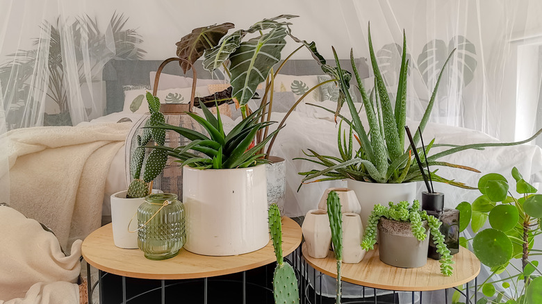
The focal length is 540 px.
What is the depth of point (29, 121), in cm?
189.9
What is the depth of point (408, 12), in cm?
204.9
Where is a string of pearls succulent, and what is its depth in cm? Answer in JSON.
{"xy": [415, 227], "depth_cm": 114.2}
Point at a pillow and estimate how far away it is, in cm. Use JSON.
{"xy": [163, 95], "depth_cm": 257.3}
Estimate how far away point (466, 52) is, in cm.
195.8
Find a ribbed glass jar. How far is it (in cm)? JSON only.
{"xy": [161, 226], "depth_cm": 111.4}
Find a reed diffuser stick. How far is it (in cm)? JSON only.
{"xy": [417, 159], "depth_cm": 119.4}
